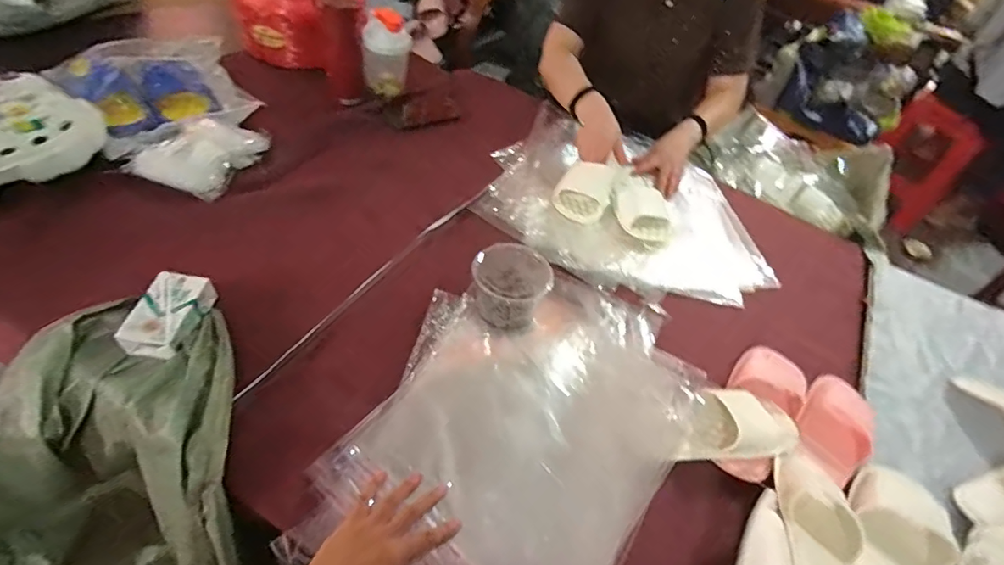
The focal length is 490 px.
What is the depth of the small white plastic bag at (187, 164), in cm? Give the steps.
Endpoints: (122, 169), (270, 142)
True size ≈ 26.4 cm
Size in pixels = sqrt((270 - 122)^2 + (169 - 142)^2) = 150 px
Depth = focal length * true size / size in pixels = 490 * 26.4 / 150 = 86.2 cm
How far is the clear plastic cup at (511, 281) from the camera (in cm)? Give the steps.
Endpoints: (511, 242), (511, 331)
True size ≈ 13.4 cm
Size in pixels = 331 - 242 = 89 px
Depth = focal length * true size / size in pixels = 490 * 13.4 / 89 = 73.8 cm
